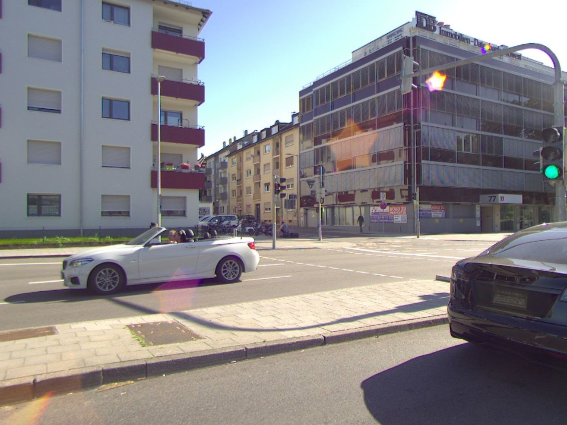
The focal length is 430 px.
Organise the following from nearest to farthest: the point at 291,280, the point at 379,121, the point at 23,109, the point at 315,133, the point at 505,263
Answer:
the point at 505,263
the point at 291,280
the point at 23,109
the point at 379,121
the point at 315,133

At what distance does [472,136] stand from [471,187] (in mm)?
4911

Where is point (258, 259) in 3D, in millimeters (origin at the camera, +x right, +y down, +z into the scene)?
(-590, 1089, 10352)

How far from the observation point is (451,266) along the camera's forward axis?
143 inches

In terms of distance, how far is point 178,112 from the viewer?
1112 inches

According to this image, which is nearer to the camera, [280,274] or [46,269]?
[280,274]

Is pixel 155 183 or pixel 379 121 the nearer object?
pixel 155 183

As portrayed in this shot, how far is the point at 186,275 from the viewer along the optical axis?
9.52 meters

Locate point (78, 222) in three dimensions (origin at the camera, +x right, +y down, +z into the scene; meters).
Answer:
(-11.46, 0.53, 23.85)

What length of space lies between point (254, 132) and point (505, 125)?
3784 centimetres

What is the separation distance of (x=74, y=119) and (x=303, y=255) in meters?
16.0

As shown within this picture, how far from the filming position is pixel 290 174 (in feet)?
181

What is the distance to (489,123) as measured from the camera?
42624mm

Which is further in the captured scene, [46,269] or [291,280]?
[46,269]

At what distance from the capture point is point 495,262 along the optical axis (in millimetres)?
3533

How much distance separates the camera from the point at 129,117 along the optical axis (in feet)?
82.9

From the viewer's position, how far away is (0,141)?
2207 centimetres

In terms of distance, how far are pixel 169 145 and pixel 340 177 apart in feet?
71.5

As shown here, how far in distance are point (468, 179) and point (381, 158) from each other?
8.70 meters

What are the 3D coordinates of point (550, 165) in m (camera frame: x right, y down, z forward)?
(5.74, -0.97, 9.10)

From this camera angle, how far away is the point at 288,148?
182 feet

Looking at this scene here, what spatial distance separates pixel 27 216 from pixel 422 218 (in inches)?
1188

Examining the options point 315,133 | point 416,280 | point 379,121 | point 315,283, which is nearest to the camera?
point 416,280
